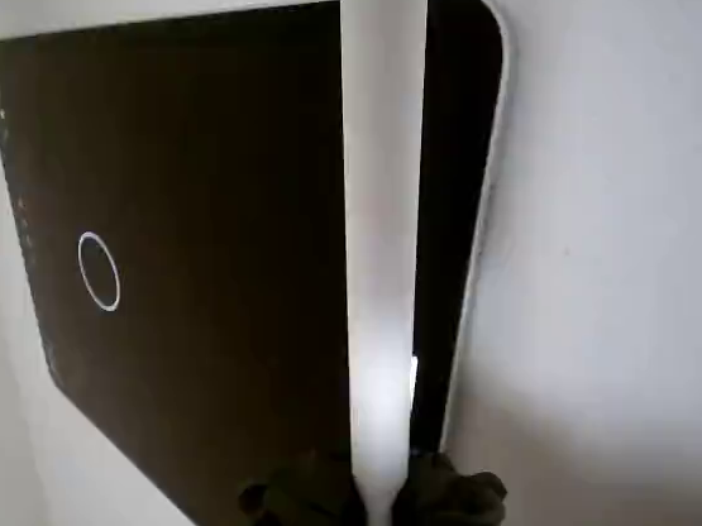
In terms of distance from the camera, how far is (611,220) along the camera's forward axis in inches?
3.53

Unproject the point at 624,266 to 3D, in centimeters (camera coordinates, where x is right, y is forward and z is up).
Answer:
(5.2, 9.1, -0.1)

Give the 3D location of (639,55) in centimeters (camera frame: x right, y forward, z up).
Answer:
(4.9, 8.1, 3.5)

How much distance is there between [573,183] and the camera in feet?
0.300

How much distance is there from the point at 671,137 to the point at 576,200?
0.057 feet

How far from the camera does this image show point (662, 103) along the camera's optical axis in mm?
81

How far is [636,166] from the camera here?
3.38 inches

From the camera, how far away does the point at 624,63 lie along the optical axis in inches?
3.26

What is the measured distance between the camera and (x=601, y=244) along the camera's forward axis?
3.59 inches

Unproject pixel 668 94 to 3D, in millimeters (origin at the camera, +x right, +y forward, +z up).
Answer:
(53, 81, 28)

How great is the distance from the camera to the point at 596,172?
8.9 cm

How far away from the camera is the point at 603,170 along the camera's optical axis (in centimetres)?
8.8

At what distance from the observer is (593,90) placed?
8.6cm

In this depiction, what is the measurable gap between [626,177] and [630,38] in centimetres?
2.3
